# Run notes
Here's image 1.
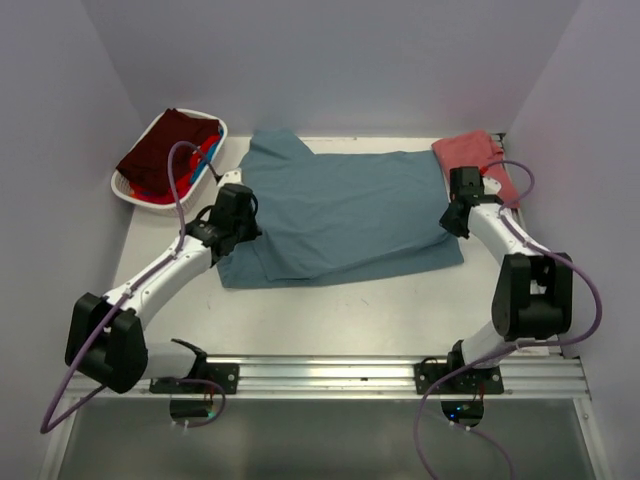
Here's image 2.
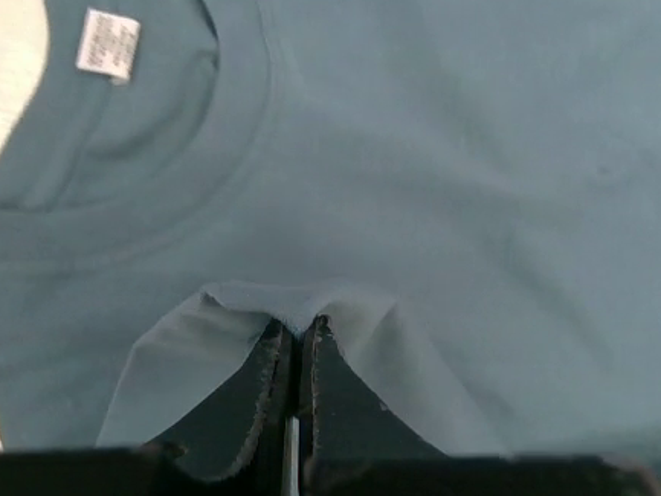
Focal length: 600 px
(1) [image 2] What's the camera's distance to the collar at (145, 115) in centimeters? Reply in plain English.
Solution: The distance between the camera and the collar at (145, 115) comes out to 25.0 centimetres.
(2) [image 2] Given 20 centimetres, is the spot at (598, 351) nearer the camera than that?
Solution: no
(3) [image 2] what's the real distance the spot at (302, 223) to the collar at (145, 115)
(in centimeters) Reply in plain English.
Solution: The vector from the spot at (302, 223) to the collar at (145, 115) has a length of 8.2 centimetres.
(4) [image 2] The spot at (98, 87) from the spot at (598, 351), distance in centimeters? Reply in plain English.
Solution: Going straight from the spot at (98, 87) to the spot at (598, 351) covers 26.7 centimetres.
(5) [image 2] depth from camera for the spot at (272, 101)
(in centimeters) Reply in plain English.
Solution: The spot at (272, 101) appears at a camera distance of 26.1 centimetres.
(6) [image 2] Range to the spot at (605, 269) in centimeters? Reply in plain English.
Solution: Relative to the camera, the spot at (605, 269) sits at a depth of 29.8 centimetres.
